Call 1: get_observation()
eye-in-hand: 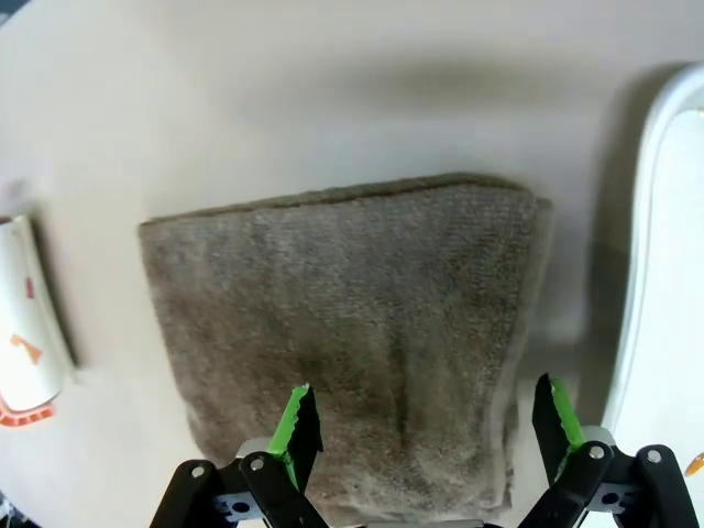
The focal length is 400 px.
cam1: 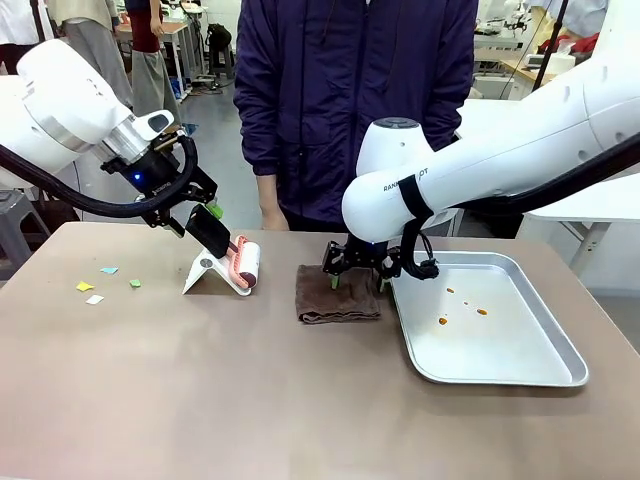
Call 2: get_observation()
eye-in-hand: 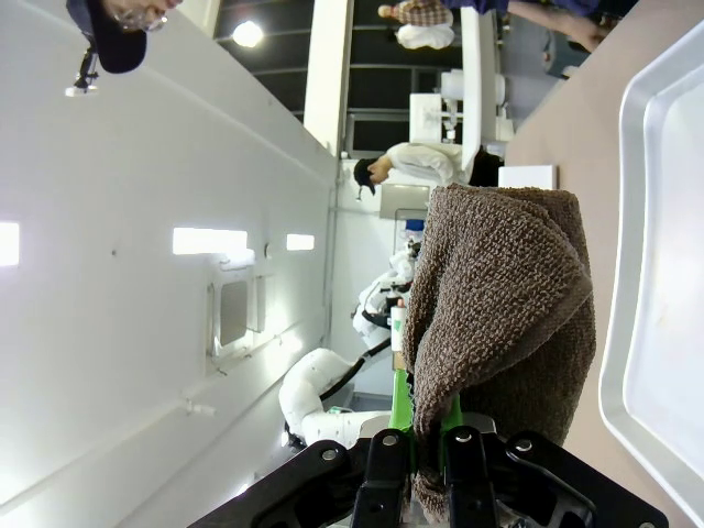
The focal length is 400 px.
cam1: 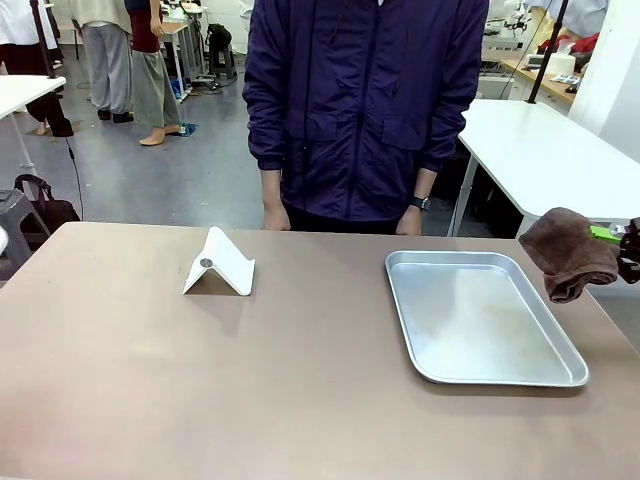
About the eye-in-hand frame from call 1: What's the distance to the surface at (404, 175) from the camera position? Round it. The range from the camera to the surface at (404, 175) is 5 inches.
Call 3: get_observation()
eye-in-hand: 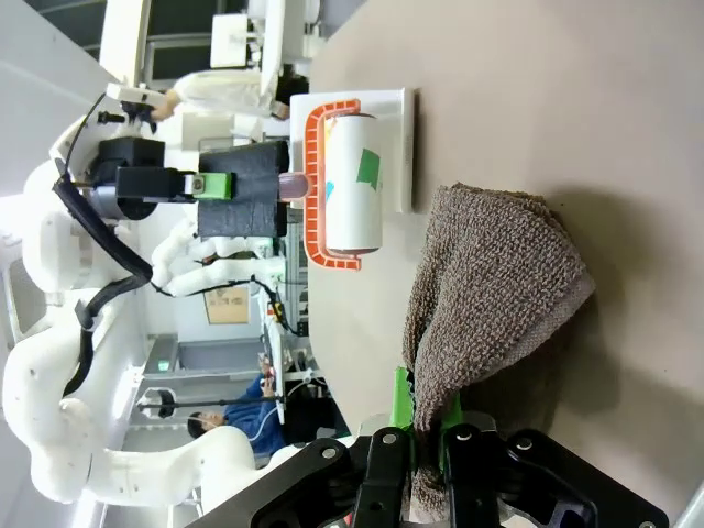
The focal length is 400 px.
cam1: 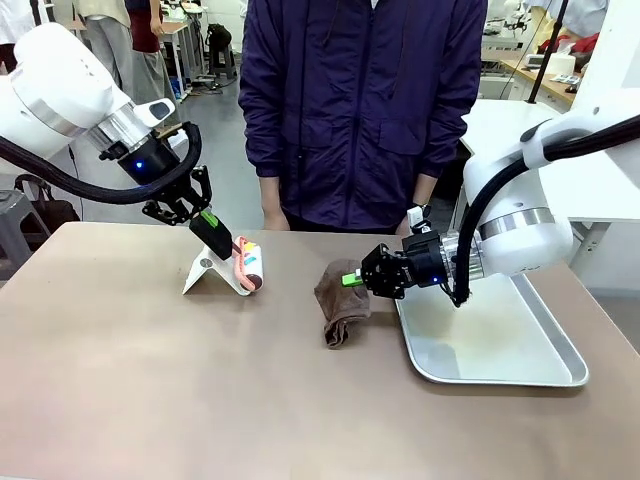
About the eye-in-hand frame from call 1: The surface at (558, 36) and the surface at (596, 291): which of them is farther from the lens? From the camera's viewpoint, the farther of the surface at (558, 36) and the surface at (596, 291) is the surface at (596, 291).
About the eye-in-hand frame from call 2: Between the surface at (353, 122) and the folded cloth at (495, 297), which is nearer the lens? Looking at the folded cloth at (495, 297) and the surface at (353, 122), what sits nearer the lens is the folded cloth at (495, 297).
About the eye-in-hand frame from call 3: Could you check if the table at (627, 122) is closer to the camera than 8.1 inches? yep
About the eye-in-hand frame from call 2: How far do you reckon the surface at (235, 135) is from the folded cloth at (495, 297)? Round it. The vector from the surface at (235, 135) to the folded cloth at (495, 297) has a length of 134 inches.
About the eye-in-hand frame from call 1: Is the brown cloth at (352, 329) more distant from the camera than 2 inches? yep
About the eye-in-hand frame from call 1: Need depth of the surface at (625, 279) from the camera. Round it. From the lens, the surface at (625, 279) is about 5 inches away.
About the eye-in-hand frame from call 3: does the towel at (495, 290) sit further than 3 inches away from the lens yep
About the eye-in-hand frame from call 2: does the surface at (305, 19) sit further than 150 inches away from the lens yep
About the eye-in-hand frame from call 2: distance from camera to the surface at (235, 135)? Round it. The surface at (235, 135) lies at roughly 124 inches from the camera.
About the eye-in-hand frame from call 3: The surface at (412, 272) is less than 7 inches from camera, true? nope
